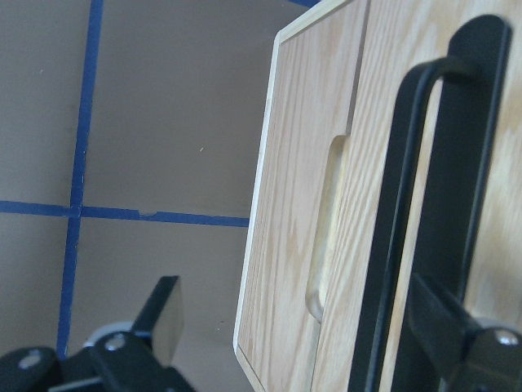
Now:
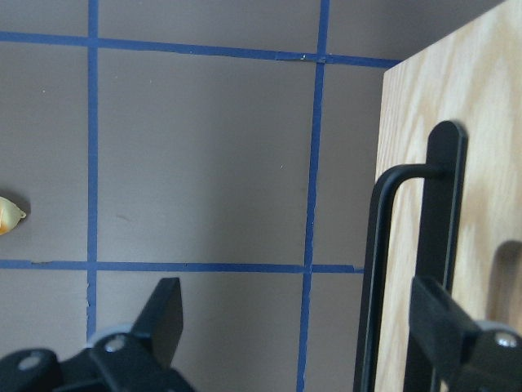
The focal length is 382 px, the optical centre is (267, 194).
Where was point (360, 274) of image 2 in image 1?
[148, 222]
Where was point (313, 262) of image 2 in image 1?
[83, 203]
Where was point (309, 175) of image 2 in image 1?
[82, 88]
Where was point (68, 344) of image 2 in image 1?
out of view
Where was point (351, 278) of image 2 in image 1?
[135, 226]
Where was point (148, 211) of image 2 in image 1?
out of view
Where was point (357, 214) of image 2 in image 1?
[147, 147]
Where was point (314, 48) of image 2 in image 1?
out of view
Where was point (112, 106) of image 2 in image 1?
out of view
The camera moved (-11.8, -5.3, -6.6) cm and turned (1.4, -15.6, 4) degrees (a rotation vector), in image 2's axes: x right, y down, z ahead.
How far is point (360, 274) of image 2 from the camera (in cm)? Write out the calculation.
In image 1: (148, 222)
Lens distortion: small
Without the rotation = (148, 222) rotated by (-1.4, 15.6, -4) degrees = (258, 234)
Disparity in x = 258 - 360 = -102 px
Pixels from centre = 258 - 267 = -9 px
Depth = (focal length * move right - pixels from centre * move ahead) / disparity = (382 * (-11.8) - (-9) * (-6.6)) / (-102) = (-4507.6 - 59.4) / (-102) = -4567 / (-102) = 44.8 cm
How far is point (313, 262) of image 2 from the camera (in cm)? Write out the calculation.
In image 1: (83, 203)
Lens distortion: small
Without the rotation = (83, 203) rotated by (-1.4, 15.6, -4) degrees = (200, 220)
Disparity in x = 200 - 313 = -113 px
Pixels from centre = 200 - 267 = -67 px
Depth = (focal length * move right - pixels from centre * move ahead) / disparity = (382 * (-11.8) - (-67) * (-6.6)) / (-113) = (-4507.6 - 442.2) / (-113) = -4949.8 / (-113) = 43.8 cm
